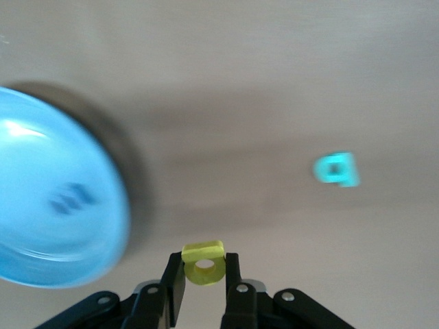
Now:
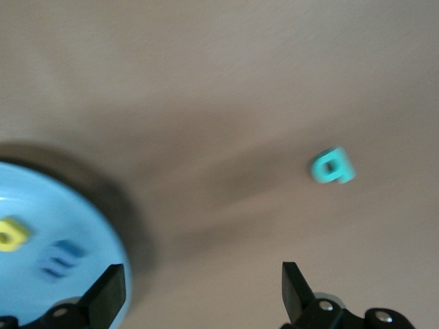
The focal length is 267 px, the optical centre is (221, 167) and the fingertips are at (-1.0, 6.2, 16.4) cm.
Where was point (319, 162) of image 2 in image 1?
[325, 161]
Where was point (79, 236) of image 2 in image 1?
[93, 185]
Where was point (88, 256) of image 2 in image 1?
[96, 205]
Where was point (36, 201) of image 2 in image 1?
[62, 142]
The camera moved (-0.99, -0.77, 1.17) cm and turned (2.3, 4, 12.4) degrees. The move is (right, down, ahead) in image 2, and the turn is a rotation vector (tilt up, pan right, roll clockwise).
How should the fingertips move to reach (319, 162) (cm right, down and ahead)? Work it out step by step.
Match in image 1: (325, 161)
Lens distortion: small
With the camera's turn undone = (325, 161) rotated by (-2.3, -4, -12.4) degrees = (302, 152)
Shift in x = 302 - 319 = -17 px
Pixels from centre = 302 - 221 = 81 px
Depth = (focal length × move right - pixels from centre × move ahead) / shift = (267 × (-0.99) - 81 × 1.17) / (-17) = (-264.33 - 94.77) / (-17) = -359.1 / (-17) = 21.1 cm
Right of the camera = (x - centre x) × depth / focal length = (319 - 221) × 21.1 / 267 = 7.7 cm
Down from the camera = (y - centre y) × depth / focal length = (162 - 167) × 21.1 / 267 = -0.4 cm
Offset = (right, down, depth) - fingertips = (7.7, -0.4, 21.1) - (-1.0, 6.2, 16.4) = (8.7, -6.6, 4.7) cm
Between the fingers? no
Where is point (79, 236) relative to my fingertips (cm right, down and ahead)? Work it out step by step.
Match in image 1: (93, 185)
Lens distortion: small
With the camera's turn undone = (93, 185) rotated by (-2.3, -4, -12.4) degrees = (77, 227)
Shift in y = 227 - 236 = -9 px, too small to triangulate
Depth by eye ≈ 21.9 cm
Right of the camera ≈ -11.8 cm
Down from the camera ≈ 5.8 cm
Offset = (right, down, depth) - fingertips = (-11.8, 5.8, 21.9) - (-1.0, 6.2, 16.4) = (-10.8, -0.4, 5.5) cm
Between the fingers? no
